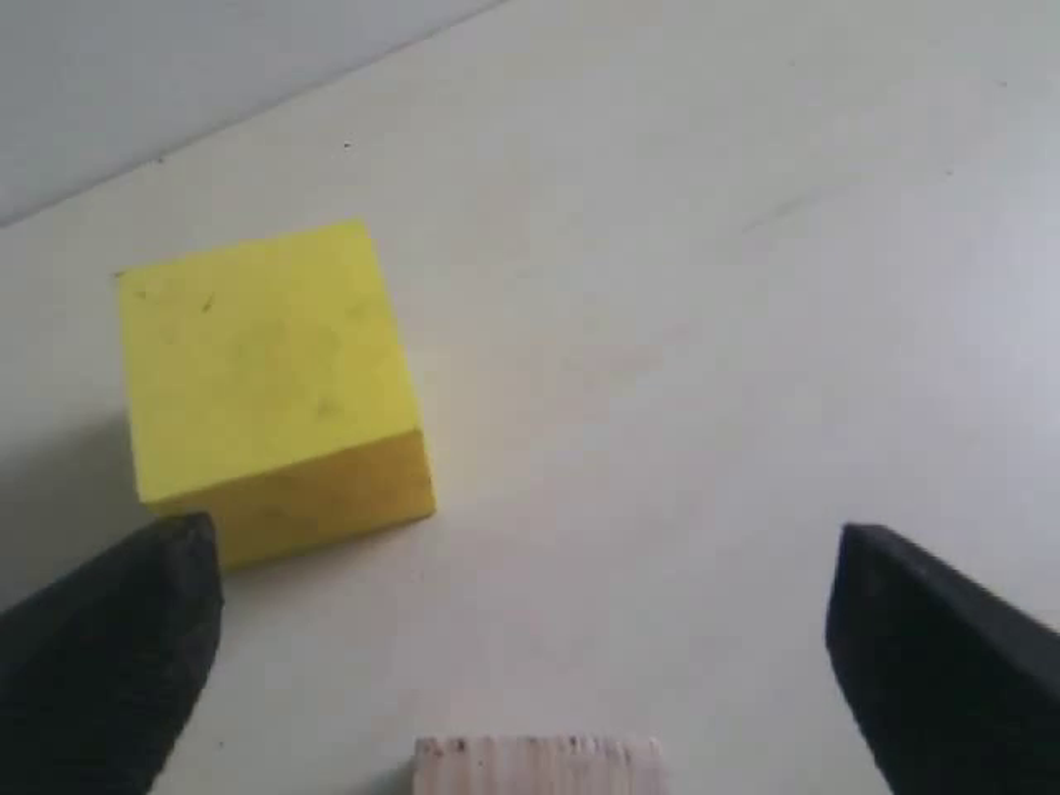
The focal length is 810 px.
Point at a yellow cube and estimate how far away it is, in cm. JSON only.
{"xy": [274, 418], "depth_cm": 17.9}
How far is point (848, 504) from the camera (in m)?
0.24
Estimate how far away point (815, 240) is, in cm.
28.6
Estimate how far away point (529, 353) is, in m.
0.26
